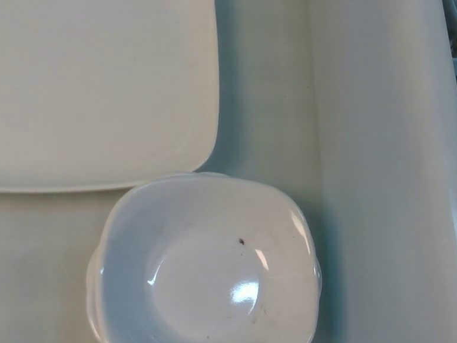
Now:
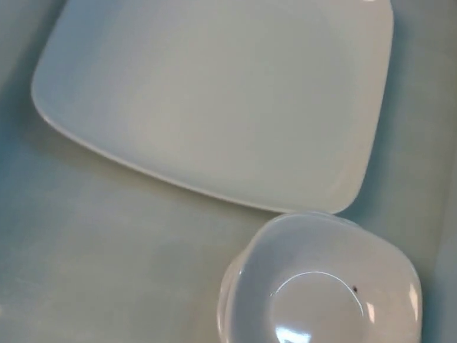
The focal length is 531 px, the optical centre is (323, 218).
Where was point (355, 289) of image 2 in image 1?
[241, 241]
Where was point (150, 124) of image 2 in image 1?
out of view
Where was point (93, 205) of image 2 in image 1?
out of view
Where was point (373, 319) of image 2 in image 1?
[266, 266]
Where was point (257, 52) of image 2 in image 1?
[54, 15]
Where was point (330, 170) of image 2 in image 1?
[178, 123]
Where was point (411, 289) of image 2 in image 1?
[298, 223]
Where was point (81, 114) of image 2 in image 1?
out of view
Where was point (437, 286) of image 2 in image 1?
[329, 210]
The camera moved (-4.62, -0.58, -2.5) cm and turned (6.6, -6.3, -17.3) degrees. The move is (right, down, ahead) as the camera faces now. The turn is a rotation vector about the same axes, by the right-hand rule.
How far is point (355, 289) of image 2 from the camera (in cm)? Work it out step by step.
In image 1: (241, 241)
Lens distortion: small
With the camera's turn undone = (241, 241) rotated by (-6.6, 6.3, 17.3) degrees = (286, 285)
Disparity in x = 286 - 355 = -69 px
Pixels from centre = 286 - 323 = -37 px
Depth = (focal length * move right - pixels from centre * move ahead) / disparity = (531 * (-4.62) - (-37) * (-2.5)) / (-69) = (-2453.22 - 92.5) / (-69) = -2545.72 / (-69) = 36.9 cm
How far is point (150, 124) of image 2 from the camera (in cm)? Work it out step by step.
In image 1: out of view, so can't triangulate
Depth ≈ 36.6 cm
